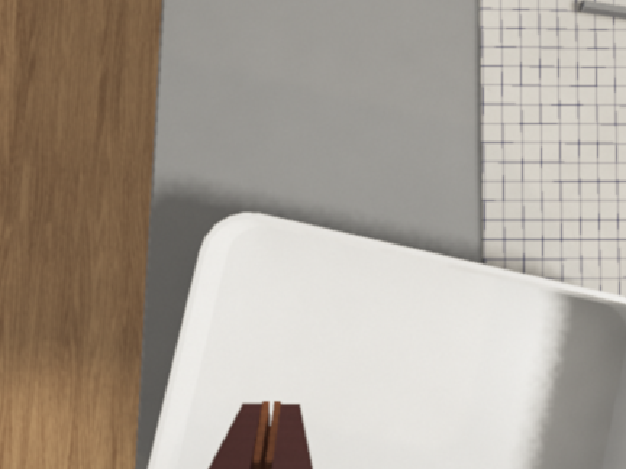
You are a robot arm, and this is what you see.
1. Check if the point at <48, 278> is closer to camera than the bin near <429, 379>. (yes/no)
no
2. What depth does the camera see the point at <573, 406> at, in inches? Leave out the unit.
11.0
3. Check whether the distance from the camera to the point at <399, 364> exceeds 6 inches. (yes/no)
yes
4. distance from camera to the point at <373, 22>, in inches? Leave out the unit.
11.5
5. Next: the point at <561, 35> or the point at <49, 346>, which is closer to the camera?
point at <561, 35>
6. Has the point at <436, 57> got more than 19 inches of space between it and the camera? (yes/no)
no
